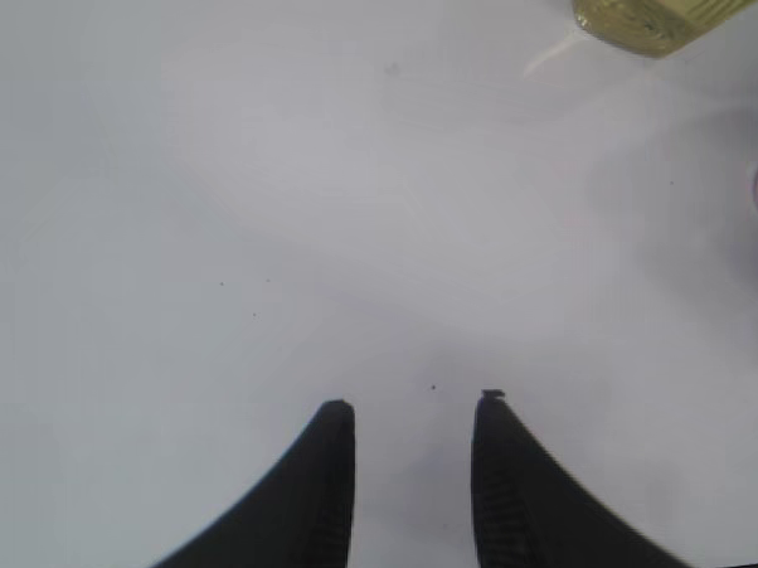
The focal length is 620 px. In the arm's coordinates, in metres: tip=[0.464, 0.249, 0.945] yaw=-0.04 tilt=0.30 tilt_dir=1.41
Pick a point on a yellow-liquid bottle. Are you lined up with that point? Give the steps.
Yellow-liquid bottle: at (652, 28)
Going straight down, the gripper lands at: (396, 320)
Offset right in the image ≈ 0.112 m
Offset up in the image ≈ 0.133 m
Image right, in the arm's axes = (cos(yaw), sin(yaw)) = (cos(-0.04), sin(-0.04)) = (0.999, -0.040)
Image up, in the arm's axes = (-sin(yaw), cos(yaw)) = (0.040, 0.999)
Move = offset right × image right + offset up × image up = 0.112 × (0.999, -0.040) + 0.133 × (0.040, 0.999) = (0.117, 0.128) m
Goal = tip + move = (0.464, 0.249) + (0.117, 0.128) = (0.581, 0.377) m
Length of the move = √(0.117² + 0.128²) = 0.173 m
Lined up (within 0.02 m)? 0.173 ≥ 0.02, so no
